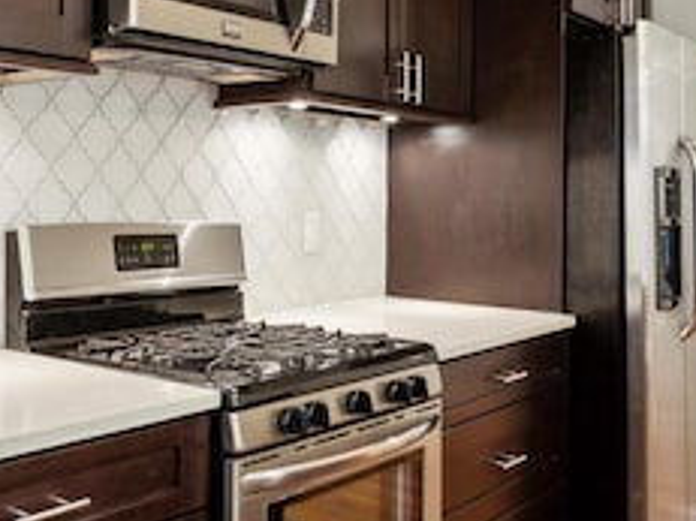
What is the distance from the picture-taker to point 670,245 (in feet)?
11.0

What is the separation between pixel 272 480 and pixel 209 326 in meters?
0.77

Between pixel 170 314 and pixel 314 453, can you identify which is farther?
pixel 170 314

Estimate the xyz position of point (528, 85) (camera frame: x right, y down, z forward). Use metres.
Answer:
(0.54, -0.55, 3.30)

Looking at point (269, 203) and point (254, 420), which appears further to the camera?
point (269, 203)

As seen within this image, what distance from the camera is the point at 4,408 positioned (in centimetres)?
158

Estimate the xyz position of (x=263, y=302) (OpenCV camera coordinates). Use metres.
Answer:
(-0.26, 0.12, 2.99)

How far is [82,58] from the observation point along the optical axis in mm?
1923

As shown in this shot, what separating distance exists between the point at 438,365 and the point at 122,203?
0.85 meters

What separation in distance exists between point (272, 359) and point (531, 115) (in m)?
1.58

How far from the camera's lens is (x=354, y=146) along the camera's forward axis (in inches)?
133

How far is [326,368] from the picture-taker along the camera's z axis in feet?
6.69

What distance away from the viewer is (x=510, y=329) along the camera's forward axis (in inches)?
117

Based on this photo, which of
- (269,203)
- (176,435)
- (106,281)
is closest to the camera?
(176,435)

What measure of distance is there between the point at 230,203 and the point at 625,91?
1227 millimetres

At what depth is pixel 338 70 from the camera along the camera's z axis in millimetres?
2709

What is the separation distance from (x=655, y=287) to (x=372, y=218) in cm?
88

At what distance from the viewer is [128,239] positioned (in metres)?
2.40

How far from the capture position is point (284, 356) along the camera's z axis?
2.10 m

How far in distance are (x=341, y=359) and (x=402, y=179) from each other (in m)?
1.54

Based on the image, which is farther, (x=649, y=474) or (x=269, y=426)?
(x=649, y=474)

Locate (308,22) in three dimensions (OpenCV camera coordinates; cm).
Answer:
(-10, -56, 239)

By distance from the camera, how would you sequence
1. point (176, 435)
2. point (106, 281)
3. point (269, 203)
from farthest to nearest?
point (269, 203), point (106, 281), point (176, 435)
